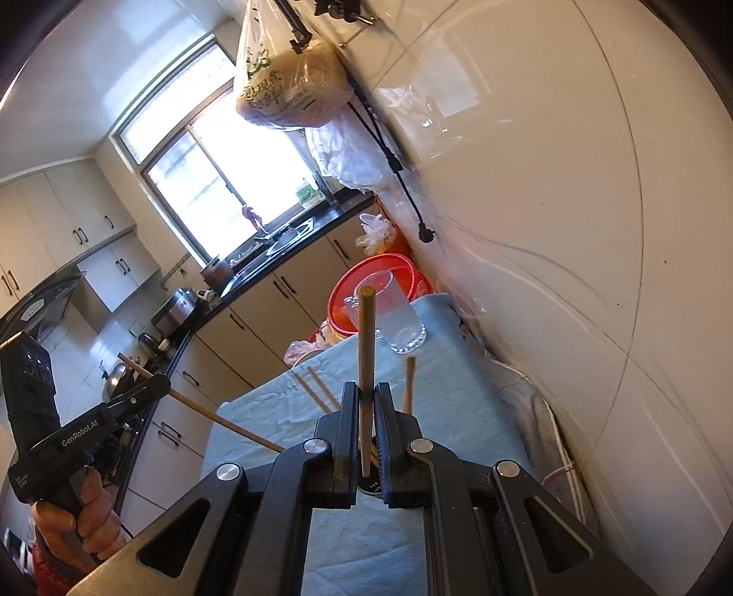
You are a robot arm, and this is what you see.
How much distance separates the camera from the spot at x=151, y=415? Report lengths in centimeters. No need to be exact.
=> 103 cm
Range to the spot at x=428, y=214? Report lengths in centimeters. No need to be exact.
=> 62 cm
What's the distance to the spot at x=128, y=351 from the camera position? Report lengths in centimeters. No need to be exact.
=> 152 cm
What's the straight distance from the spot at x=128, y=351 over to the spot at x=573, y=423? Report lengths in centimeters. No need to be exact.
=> 237 cm
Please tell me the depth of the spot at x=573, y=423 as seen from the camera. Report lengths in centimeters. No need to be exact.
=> 35 cm
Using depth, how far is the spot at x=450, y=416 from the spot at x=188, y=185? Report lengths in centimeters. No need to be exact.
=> 232 cm
